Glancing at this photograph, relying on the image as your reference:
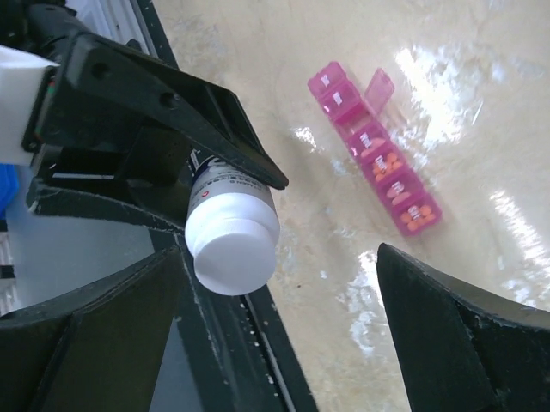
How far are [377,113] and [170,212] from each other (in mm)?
232

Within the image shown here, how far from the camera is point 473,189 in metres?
0.304

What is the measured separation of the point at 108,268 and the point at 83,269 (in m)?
0.069

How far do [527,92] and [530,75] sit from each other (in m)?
0.015

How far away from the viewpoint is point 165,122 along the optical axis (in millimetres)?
176

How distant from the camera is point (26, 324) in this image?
0.207ft

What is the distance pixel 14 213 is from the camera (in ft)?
2.343

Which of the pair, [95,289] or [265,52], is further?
[265,52]

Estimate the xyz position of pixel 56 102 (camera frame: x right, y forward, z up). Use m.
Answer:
(-0.108, 0.161, 0.052)

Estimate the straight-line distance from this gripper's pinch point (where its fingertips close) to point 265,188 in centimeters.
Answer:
5.7

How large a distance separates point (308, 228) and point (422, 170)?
0.134 m

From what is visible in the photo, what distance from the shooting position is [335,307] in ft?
1.178

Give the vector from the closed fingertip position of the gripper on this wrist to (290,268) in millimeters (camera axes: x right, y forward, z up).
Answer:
(12, 240, -48)

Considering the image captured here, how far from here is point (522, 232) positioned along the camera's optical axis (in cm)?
28.3

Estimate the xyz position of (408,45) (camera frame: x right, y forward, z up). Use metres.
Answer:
(0.130, 0.344, 0.171)

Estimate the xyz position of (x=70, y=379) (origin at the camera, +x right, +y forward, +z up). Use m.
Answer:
(-0.045, 0.071, -0.036)

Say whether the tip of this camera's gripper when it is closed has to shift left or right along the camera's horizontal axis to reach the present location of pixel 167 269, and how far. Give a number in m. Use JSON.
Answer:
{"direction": "left", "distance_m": 0.043}

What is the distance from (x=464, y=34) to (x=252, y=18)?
0.872 feet

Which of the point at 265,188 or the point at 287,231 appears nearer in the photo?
the point at 265,188

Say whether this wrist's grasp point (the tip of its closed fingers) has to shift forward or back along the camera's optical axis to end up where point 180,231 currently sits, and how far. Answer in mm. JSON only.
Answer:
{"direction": "forward", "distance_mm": 62}

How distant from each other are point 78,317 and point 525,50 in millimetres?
377

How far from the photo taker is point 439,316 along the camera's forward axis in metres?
0.088

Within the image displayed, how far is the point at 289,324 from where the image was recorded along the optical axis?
1.259 feet

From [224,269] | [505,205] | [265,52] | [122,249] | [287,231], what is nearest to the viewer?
[224,269]

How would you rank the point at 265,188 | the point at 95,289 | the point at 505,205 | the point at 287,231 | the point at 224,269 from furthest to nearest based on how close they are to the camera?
the point at 287,231, the point at 505,205, the point at 265,188, the point at 224,269, the point at 95,289

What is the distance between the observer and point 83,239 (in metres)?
0.580
